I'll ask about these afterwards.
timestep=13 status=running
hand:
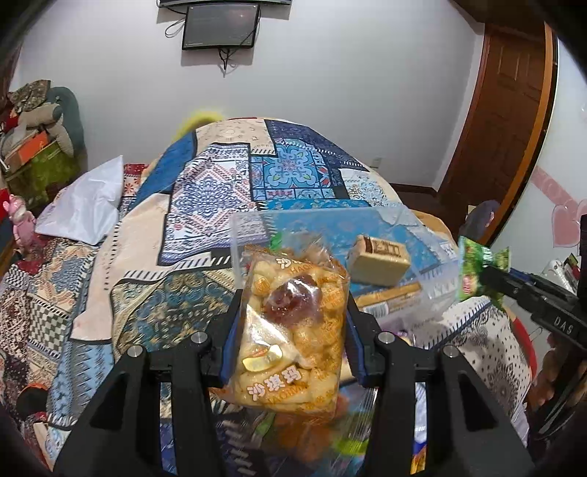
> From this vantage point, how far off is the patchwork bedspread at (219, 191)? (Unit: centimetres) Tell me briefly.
The depth is 44.6 cm.
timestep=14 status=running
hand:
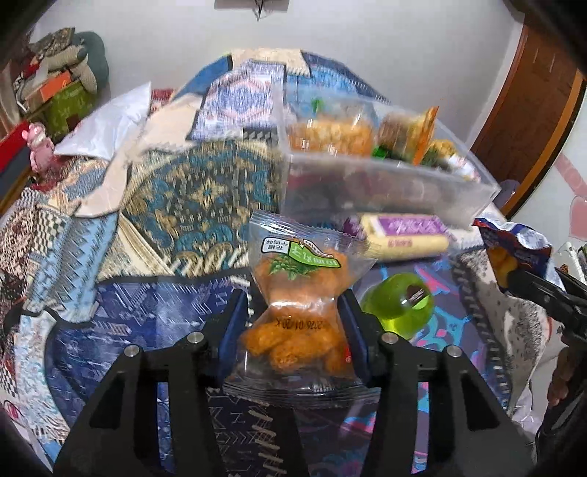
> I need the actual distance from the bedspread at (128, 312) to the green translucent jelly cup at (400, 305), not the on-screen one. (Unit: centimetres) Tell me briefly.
It's about 18.6 cm.
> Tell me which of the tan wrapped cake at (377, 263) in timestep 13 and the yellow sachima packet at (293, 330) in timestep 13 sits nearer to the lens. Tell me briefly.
The yellow sachima packet is in front.
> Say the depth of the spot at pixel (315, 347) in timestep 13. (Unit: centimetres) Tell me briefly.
The depth is 7.8 cm.
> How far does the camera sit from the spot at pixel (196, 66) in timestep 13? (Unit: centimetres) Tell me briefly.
Estimated at 90.5 cm.
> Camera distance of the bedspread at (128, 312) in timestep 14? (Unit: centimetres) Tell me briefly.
About 12.7 cm from the camera.
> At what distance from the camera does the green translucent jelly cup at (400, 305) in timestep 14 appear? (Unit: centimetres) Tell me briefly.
Somewhere near 11.8 cm.
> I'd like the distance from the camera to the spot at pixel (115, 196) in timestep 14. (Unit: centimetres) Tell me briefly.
Roughly 21.0 cm.
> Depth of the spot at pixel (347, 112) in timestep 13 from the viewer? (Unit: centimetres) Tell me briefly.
It's about 133.7 cm away.
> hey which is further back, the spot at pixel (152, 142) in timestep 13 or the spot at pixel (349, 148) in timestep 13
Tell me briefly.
Looks like the spot at pixel (349, 148) in timestep 13.
